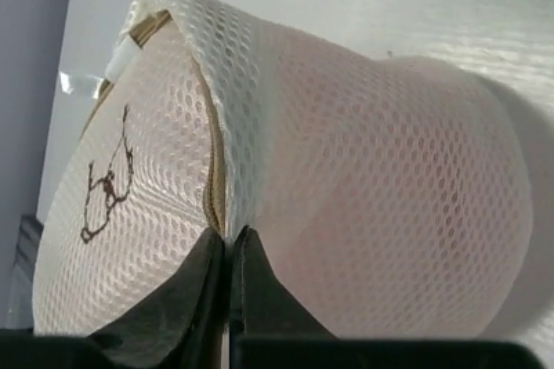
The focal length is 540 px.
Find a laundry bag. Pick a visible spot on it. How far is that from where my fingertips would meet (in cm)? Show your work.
Where the fingertips would meet: pixel (231, 238), depth ≈ 14.9 cm
Laundry bag: pixel (376, 177), depth ≈ 17.6 cm
Ahead = object depth − fingertip depth = 17.6 − 14.9 = 2.7 cm
Right of the fingertips ≈ 4.6 cm
Down from the fingertips ≈ -1.6 cm
Total distance = √(ahead² + right² + down²) = √(2.7² + 4.6² + (-1.6)²) = 5.6 cm
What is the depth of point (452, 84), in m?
0.236
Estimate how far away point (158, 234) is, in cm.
17.6
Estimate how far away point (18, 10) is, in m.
0.681
